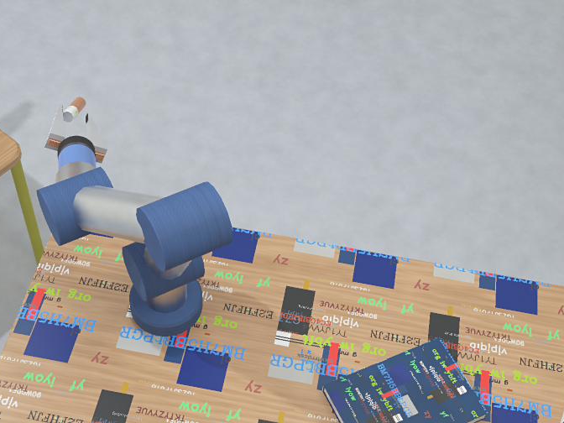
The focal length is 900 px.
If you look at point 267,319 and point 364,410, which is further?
point 267,319

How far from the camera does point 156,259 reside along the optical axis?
1.163m

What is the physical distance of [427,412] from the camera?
135.5 cm

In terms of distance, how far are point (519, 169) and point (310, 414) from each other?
162.2 centimetres

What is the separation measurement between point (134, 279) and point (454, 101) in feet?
5.945

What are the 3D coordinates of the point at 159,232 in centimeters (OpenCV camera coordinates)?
(-15.1, 2.6, 111.1)

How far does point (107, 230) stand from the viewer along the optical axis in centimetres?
123.3

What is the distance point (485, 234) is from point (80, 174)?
61.88 inches

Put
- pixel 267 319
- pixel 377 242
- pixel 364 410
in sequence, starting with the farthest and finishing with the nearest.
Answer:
pixel 377 242, pixel 267 319, pixel 364 410

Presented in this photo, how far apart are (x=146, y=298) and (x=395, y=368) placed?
0.401m

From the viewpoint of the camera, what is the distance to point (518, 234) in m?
2.610

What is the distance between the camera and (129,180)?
2644mm

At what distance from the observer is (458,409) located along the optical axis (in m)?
1.361

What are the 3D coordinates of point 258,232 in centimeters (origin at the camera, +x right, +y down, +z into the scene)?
(-4.2, 3.7, 156.3)

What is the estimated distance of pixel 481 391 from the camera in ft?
4.605

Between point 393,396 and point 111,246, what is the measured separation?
1.756ft

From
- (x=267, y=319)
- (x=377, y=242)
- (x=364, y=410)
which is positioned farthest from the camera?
(x=377, y=242)

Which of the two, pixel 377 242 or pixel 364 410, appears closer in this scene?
pixel 364 410

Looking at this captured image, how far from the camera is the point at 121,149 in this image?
2.713 m

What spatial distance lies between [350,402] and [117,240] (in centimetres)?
48.6

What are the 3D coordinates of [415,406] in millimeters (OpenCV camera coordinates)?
(203, 296, 1360)

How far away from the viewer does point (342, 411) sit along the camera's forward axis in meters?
1.348
